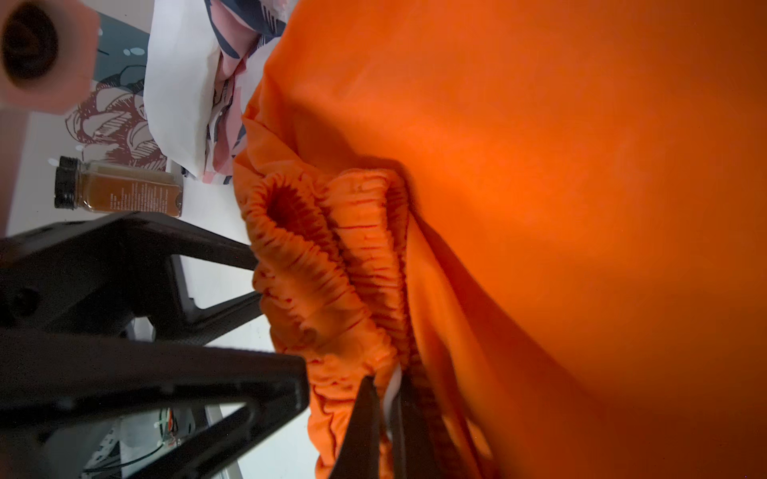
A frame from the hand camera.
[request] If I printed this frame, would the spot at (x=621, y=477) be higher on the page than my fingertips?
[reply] No
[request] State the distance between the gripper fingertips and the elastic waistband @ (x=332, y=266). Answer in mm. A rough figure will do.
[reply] About 46 millimetres
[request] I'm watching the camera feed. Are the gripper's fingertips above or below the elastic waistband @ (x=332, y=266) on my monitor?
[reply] Below
